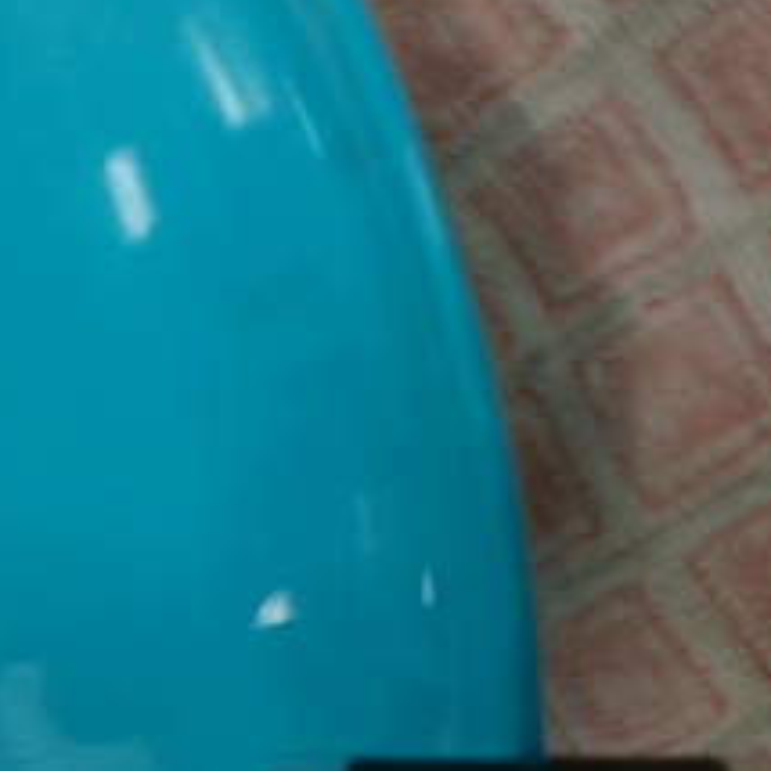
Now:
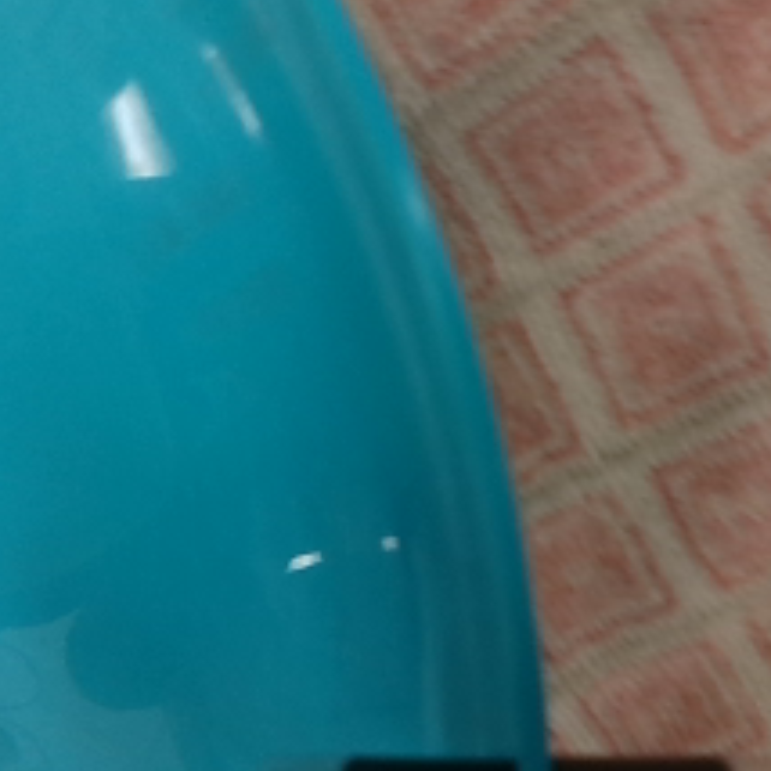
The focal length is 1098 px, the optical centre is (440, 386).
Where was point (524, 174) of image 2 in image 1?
[728, 97]
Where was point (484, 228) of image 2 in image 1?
[680, 165]
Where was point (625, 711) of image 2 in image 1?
out of view
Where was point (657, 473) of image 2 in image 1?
out of view
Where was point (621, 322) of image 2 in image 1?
out of view
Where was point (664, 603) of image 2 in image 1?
out of view
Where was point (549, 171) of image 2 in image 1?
[759, 90]
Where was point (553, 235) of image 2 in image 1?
[765, 169]
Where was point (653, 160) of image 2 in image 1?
out of view
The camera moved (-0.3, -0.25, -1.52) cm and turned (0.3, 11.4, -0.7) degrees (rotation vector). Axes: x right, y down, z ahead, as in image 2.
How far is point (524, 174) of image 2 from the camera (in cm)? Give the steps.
Match in image 1: (728, 97)
Lens distortion: small
Without the rotation = (728, 97) rotated by (-0.3, -11.4, 0.7) degrees = (506, 114)
Shift in y = 114 - 174 = -60 px
Pixels from centre = 114 - 386 = -272 px
Depth = (focal length * move down - pixels from centre * move ahead) / shift = (1098 * (-0.25) - (-272) * (-1.52)) / (-60) = (-274.5 - 413.44) / (-60) = -687.94 / (-60) = 11.5 cm
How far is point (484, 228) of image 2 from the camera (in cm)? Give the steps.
Match in image 1: (680, 165)
Lens distortion: small
Without the rotation = (680, 165) rotated by (-0.3, -11.4, 0.7) degrees = (460, 178)
Shift in y = 178 - 228 = -50 px
Pixels from centre = 178 - 386 = -208 px
Depth = (focal length * move down - pixels from centre * move ahead) / shift = (1098 * (-0.25) - (-208) * (-1.52)) / (-50) = (-274.5 - 316.16) / (-50) = -590.66 / (-50) = 11.8 cm
